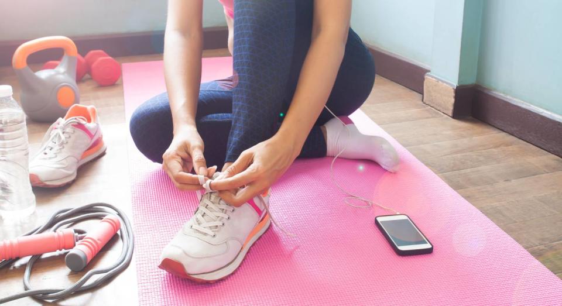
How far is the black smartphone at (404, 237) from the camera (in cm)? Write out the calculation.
Opposite edges: (375, 217), (432, 251)
Physical span parallel to the image plane: about 13.4 cm
Apparent span = sqrt((432 - 375)^2 + (251 - 217)^2) = 66 px
Focal length: about 510 px
Distance from the camera = focal length * physical span / apparent span = 510 * 13.4 / 66 = 103.5 cm
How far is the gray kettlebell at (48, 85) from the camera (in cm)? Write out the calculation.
Opposite edges: (46, 36), (46, 122)
Physical span parallel to the image plane: about 30.0 cm
Apparent span = 122 - 36 = 86 px
Distance from the camera = focal length * physical span / apparent span = 510 * 30.0 / 86 = 177.9 cm
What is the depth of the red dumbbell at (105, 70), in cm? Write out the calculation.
Opposite edges: (86, 67), (121, 67)
Physical span parallel to the image plane: about 15.6 cm
Apparent span = 121 - 86 = 35 px
Distance from the camera = focal length * physical span / apparent span = 510 * 15.6 / 35 = 227.3 cm
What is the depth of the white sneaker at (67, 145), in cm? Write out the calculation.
Opposite edges: (29, 180), (98, 120)
Physical span parallel to the image plane: about 24.0 cm
Apparent span = sqrt((98 - 29)^2 + (180 - 120)^2) = 91 px
Distance from the camera = focal length * physical span / apparent span = 510 * 24.0 / 91 = 134.5 cm
